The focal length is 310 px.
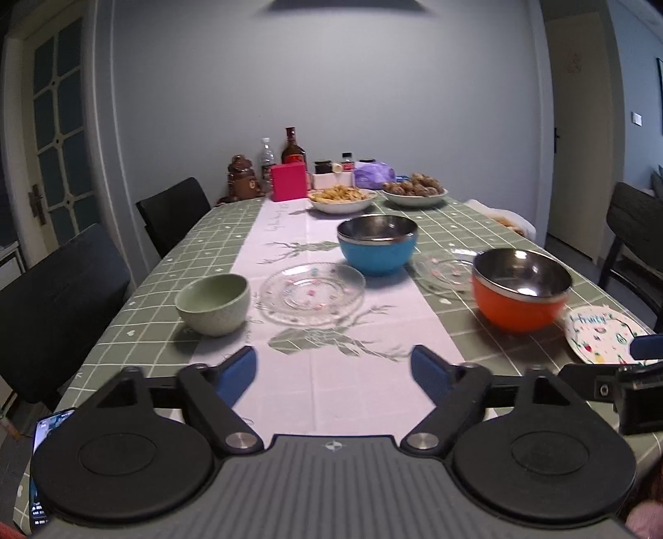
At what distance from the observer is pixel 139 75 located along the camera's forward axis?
0.937 meters

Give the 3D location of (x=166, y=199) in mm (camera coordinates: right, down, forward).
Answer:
(-507, -238, 828)

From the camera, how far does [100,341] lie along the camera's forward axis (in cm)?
36.4

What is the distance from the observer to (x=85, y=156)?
44.47 inches

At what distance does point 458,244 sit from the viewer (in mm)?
578

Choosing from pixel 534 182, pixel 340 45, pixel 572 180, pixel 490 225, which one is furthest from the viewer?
pixel 572 180

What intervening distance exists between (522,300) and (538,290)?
0.310 feet

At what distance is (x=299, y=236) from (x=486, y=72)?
128.3 centimetres

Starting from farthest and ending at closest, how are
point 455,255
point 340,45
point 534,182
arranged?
point 534,182, point 340,45, point 455,255

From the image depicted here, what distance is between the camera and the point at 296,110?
1122mm

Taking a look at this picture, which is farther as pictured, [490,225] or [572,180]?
[572,180]

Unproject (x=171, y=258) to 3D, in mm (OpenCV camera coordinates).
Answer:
(-370, -43, 643)

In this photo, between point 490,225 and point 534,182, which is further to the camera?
point 534,182

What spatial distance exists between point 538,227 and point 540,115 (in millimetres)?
650

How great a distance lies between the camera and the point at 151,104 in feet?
3.310

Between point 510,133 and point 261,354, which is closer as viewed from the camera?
point 261,354

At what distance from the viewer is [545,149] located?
1278 mm

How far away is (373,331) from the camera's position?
359mm

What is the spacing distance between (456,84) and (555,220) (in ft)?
6.819

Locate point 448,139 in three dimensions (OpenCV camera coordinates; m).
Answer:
(0.528, -0.627, 1.243)

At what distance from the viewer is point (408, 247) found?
450mm

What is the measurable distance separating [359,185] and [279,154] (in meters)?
0.376

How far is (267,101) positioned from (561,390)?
1.307 meters
